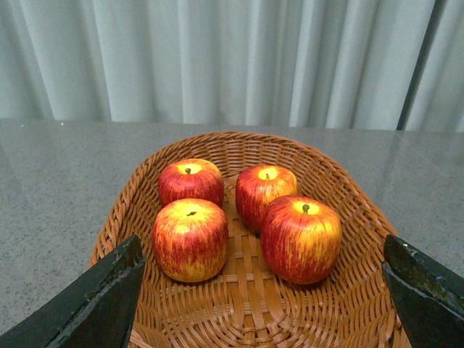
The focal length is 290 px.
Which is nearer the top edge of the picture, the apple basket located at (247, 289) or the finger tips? The finger tips are nearer the top of the picture than the apple basket located at (247, 289).
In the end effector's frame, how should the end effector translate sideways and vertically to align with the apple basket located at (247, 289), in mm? Go 5 millimetres to the right and 141 millimetres down.
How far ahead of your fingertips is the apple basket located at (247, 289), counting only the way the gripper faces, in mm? Looks like 93 millimetres.
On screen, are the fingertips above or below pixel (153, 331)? The fingertips appear above pixel (153, 331) in the 2D image.
